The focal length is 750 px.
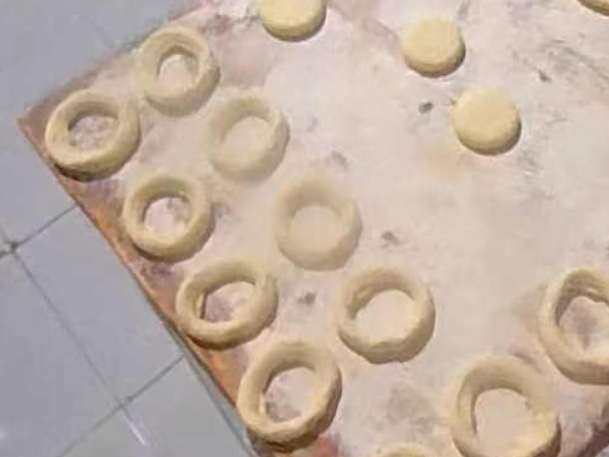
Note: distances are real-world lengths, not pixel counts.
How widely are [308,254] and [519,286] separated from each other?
5.41 inches

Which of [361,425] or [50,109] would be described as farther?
[50,109]

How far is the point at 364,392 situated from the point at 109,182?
23.0 cm

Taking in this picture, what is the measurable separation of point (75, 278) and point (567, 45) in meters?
1.230

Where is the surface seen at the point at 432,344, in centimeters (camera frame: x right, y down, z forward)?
(8.0, 7.2, 46.0)

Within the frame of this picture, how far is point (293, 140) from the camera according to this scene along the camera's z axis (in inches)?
20.86

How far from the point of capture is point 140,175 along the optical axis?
54.2 centimetres

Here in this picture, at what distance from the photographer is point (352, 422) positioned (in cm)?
45.6

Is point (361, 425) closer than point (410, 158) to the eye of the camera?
Yes

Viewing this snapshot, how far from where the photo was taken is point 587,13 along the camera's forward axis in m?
0.537

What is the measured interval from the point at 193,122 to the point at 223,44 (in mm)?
68

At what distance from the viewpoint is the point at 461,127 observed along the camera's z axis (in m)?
0.513

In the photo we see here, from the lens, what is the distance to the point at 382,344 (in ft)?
1.506

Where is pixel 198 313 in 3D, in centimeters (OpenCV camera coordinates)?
(-6.4, 5.3, 49.4)

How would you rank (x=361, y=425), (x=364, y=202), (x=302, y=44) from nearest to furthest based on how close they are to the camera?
(x=361, y=425) < (x=364, y=202) < (x=302, y=44)

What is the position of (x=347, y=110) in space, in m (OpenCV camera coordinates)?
(0.032, -0.084, 0.531)

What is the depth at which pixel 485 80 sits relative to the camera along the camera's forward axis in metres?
0.528

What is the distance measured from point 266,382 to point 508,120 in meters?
0.239

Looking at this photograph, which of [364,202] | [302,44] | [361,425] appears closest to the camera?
[361,425]

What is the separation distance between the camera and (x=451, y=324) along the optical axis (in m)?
0.461

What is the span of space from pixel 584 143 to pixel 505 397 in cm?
18.7

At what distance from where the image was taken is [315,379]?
46.0 cm
